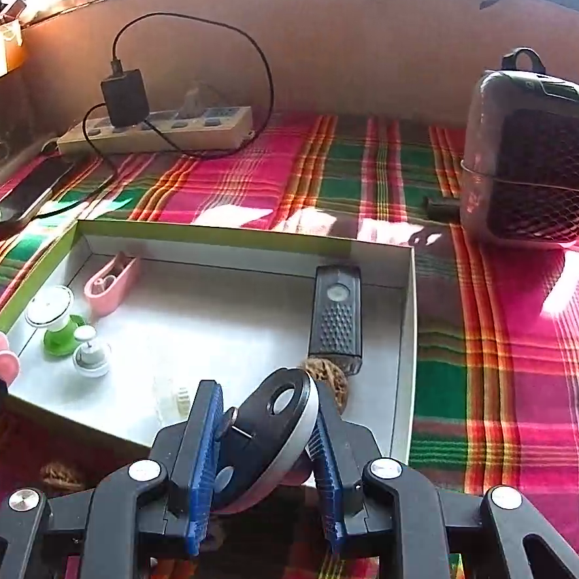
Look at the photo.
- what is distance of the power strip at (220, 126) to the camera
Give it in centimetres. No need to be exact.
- 41 cm
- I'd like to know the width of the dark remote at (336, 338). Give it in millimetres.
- 26 mm
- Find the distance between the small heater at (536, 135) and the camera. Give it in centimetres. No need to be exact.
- 20 cm
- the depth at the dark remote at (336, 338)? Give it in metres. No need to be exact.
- 0.20 m
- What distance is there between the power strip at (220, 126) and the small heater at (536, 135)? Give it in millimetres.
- 317 mm
